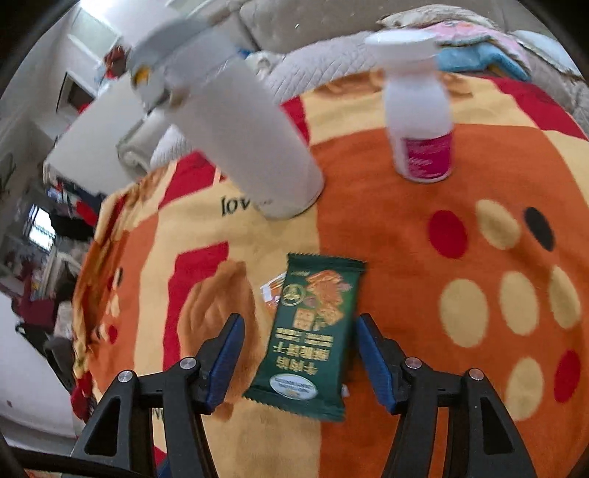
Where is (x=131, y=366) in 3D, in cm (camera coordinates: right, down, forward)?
(-21.9, 14.0, 21.9)

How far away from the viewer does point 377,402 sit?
10.3cm

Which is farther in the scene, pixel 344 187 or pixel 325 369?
pixel 344 187

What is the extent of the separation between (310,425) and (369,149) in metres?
0.22

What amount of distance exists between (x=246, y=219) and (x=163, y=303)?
137 millimetres

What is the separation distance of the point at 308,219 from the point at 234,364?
118 mm

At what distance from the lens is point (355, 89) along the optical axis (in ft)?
0.73

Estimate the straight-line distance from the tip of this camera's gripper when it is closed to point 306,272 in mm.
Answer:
32

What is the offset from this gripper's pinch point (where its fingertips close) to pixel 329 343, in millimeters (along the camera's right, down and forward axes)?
(16, 5, -21)

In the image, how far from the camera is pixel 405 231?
13.5 cm

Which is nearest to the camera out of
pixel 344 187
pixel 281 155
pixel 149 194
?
pixel 281 155

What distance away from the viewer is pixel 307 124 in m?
0.23

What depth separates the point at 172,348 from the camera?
192mm

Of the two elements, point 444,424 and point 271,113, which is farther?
point 271,113

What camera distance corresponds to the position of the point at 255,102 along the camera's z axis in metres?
0.11

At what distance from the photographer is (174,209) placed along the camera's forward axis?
0.963ft

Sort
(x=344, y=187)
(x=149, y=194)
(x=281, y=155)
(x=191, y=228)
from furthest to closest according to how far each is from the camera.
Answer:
(x=149, y=194), (x=191, y=228), (x=344, y=187), (x=281, y=155)

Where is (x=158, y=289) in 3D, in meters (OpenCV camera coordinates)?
(-0.167, 0.035, 0.239)

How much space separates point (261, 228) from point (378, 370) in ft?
0.48

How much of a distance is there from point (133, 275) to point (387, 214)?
345 mm

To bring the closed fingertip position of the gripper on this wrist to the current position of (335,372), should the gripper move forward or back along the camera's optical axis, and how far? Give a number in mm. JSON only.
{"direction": "back", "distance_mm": 30}

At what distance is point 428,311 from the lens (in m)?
0.11

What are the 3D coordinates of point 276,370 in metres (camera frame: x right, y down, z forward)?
(-0.010, 0.056, 0.106)

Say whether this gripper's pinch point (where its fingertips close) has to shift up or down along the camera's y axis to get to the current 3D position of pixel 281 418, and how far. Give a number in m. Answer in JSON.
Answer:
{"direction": "down", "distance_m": 0.067}

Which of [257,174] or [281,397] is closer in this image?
[281,397]

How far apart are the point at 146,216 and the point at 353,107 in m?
0.38

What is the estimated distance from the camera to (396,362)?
0.08 m
